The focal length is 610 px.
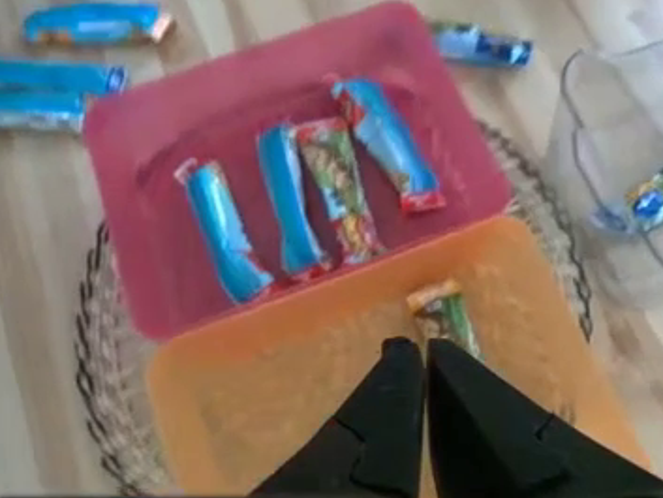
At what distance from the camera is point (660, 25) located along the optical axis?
510 mm

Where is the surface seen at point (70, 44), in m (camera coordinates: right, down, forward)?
(-0.227, -0.179, 0.556)

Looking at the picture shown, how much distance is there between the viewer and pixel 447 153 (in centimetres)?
46.8

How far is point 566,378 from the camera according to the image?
401mm

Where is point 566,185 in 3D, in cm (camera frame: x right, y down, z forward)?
(18.2, -4.9, 46.2)

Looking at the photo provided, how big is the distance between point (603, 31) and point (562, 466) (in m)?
0.541

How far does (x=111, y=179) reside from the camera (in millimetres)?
447

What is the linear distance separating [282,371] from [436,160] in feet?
0.650

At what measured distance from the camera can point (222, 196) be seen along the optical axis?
0.456 meters

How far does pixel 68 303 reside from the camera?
0.470 m

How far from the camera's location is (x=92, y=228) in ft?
1.610

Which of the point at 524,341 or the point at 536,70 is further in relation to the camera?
the point at 536,70

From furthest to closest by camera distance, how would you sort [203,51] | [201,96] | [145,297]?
[203,51]
[201,96]
[145,297]

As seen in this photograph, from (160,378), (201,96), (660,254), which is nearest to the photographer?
(160,378)

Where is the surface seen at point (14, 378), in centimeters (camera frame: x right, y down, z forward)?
(-22.7, 9.4, 45.4)

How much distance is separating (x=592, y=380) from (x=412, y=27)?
28.1 centimetres

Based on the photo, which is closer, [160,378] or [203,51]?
[160,378]

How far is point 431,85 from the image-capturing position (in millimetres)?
465

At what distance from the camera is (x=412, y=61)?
48.3 centimetres

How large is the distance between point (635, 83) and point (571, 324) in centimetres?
24.6

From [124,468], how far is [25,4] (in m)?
0.427

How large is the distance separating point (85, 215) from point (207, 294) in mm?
125
